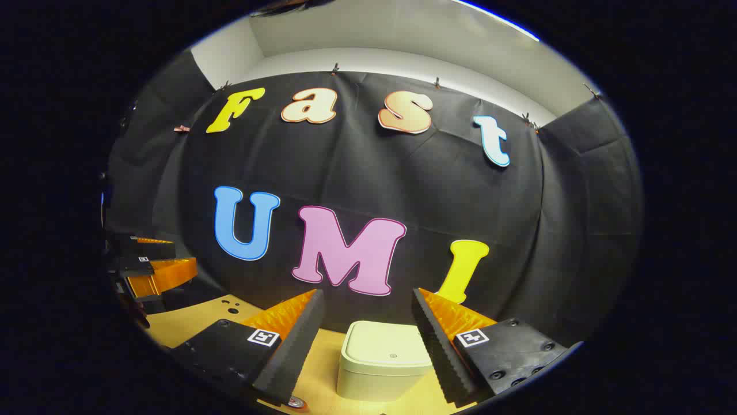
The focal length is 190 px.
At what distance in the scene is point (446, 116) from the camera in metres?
0.59

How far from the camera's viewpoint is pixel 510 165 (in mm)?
577

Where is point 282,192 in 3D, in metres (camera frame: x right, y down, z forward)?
(-0.293, -0.082, 0.575)

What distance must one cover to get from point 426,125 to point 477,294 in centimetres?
76.2

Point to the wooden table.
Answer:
(185,323)

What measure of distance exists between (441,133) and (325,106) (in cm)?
45.5

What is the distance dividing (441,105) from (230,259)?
3.706 ft

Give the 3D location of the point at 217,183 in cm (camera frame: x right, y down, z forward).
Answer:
(-60.1, -13.8, 53.9)

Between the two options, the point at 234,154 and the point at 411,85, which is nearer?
the point at 234,154

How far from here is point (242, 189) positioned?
56.5 cm

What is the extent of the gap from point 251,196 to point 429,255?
0.66m

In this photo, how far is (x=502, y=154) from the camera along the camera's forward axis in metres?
0.58

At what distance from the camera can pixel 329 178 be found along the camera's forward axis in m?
0.58

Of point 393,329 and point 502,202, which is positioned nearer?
point 393,329

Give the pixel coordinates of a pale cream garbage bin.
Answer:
(385, 360)

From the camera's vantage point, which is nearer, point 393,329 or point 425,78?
point 393,329

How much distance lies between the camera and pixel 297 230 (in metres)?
0.58

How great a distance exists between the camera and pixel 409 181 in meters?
0.57

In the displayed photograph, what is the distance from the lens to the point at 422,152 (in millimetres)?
574
